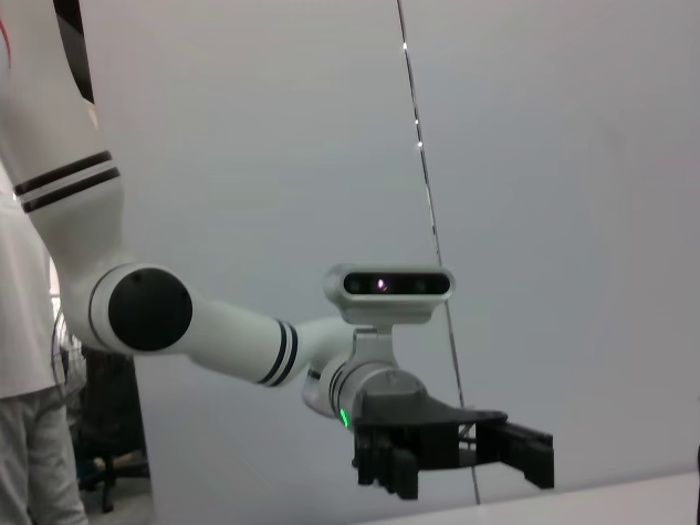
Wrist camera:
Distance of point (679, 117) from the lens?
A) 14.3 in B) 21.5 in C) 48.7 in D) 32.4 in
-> D)
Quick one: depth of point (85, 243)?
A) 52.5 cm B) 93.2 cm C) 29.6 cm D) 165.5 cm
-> A)
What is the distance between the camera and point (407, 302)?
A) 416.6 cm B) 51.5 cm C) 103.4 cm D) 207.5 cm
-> B)
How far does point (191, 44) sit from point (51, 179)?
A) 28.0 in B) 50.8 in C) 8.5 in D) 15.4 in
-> D)
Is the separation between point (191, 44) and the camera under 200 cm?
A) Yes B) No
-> A)
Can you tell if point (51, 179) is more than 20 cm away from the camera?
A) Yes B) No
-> A)
